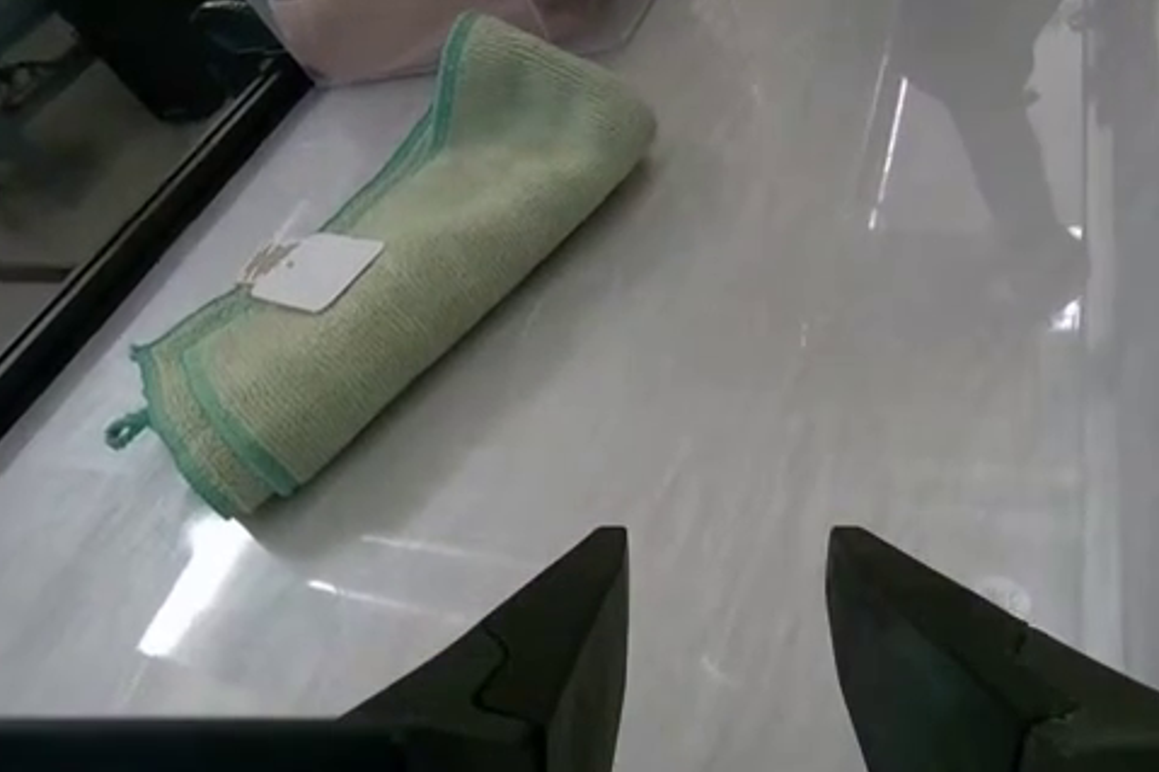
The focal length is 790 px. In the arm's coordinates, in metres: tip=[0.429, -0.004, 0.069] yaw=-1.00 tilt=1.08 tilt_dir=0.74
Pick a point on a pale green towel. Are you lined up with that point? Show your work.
Pale green towel: at (269, 376)
Going straight down, the gripper lands at: (827, 748)
Error right in the picture ≈ -0.154 m
Error up in the picture ≈ 0.116 m
Picture right, in the arm's axes = (cos(yaw), sin(yaw)) = (cos(-1.00), sin(-1.00)) = (0.540, -0.841)
Picture up, in the arm's axes = (-sin(yaw), cos(yaw)) = (0.841, 0.540)
Move = error right * picture right + error up * picture up = -0.154 * (0.540, -0.841) + 0.116 * (0.841, 0.540) = (0.014, 0.192) m
Goal = tip + move = (0.429, -0.004) + (0.014, 0.192) = (0.443, 0.188) m
Length of the move = sqrt(0.014^2 + 0.192^2) = 0.193 m
Lined up (within 0.02 m)? 0.193 >= 0.02, so no
